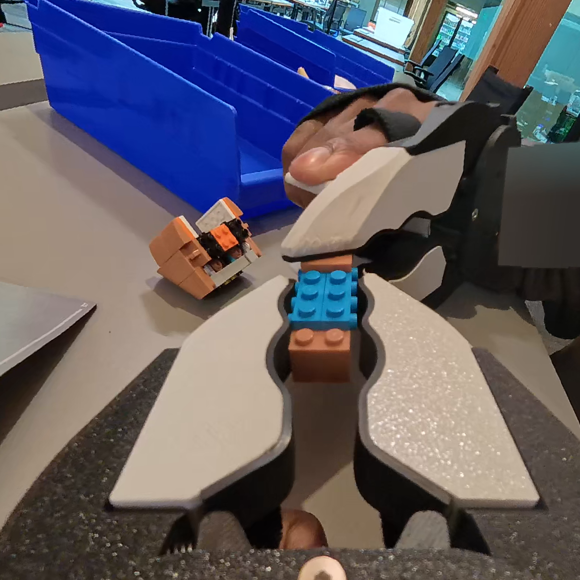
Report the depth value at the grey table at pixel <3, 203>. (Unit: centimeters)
Depth: 31.2 cm.

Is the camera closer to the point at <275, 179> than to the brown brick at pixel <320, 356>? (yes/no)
No

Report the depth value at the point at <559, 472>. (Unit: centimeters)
Close to 6.1 cm.

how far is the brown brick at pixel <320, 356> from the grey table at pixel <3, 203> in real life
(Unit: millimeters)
Best guess: 307 mm.

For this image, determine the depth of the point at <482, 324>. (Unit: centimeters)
It's roughly 35.6 cm from the lens.

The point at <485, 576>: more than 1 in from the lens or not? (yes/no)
Yes

